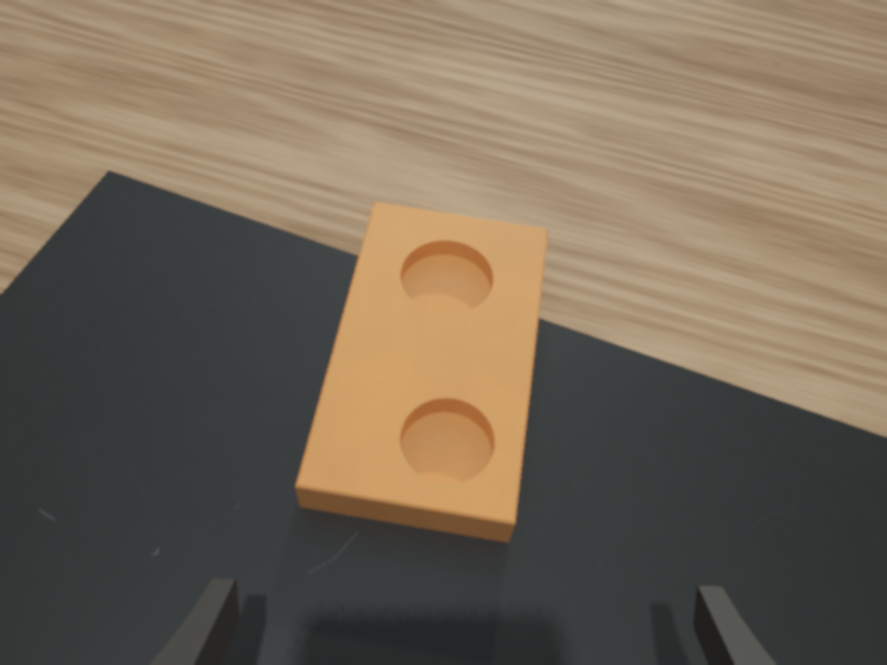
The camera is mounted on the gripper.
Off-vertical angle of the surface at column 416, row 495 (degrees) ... 90
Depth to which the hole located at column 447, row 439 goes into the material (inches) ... 0.3
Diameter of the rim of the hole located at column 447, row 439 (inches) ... 0.9
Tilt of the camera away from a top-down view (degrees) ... 34
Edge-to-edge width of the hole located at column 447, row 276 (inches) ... 1.0
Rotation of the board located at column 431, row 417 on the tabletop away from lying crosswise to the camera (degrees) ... 81
